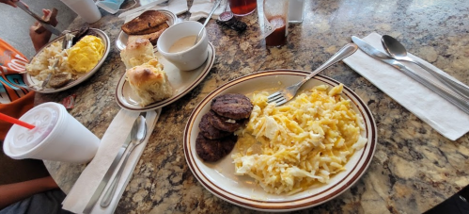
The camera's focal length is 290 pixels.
Judging from the image, how far is the spoon near [135, 141] from the scrambled egg near [298, 140]? (in metres) No need to be exact. Return JSON.
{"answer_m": 0.24}
The small ceramic bowl near [186, 55]: how wide? (in metres) No need to be exact. Return JSON.
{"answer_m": 0.09}
Can you estimate how wide the scrambled egg near [298, 140] actually is? (in metres) No need to be exact. Return JSON.
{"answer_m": 0.17}
Which sits further from the lens, the plastic cup near [51, 137] or the small ceramic bowl near [186, 55]? Return JSON.
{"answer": "small ceramic bowl"}
